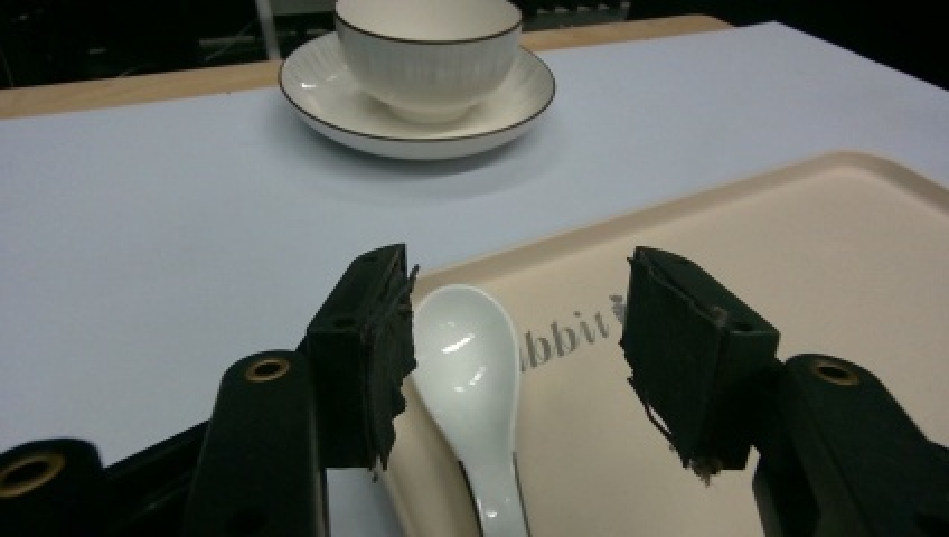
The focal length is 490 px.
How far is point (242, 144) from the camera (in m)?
0.306
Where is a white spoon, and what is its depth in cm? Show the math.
Location: (475, 388)
Edge pixels: (462, 284), (471, 490)
Apparent span = √((471 - 462)² + (490 - 284)²) = 206 px
Physical span ≈ 7.8 cm
Distance from the camera = focal length × physical span / apparent span = 490 × 7.8 / 206 = 18.6 cm
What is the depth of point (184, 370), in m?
0.191
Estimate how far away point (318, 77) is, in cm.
33.4
